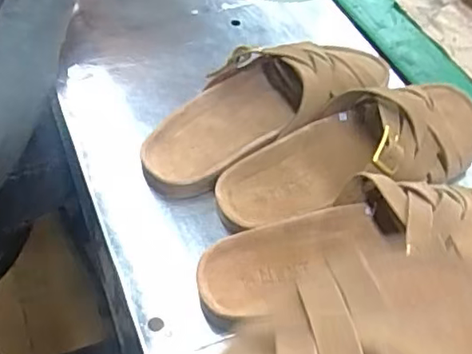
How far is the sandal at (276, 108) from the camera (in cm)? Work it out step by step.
Edge pixels: (147, 182), (367, 53)
Physical span ≈ 21.3 cm
Span in pixels = √((367 - 147)² + (182 - 53)²) = 255 px
Focal length ≈ 580 px
Depth = focal length · physical span / span in pixels = 580 · 21.3 / 255 = 48.4 cm
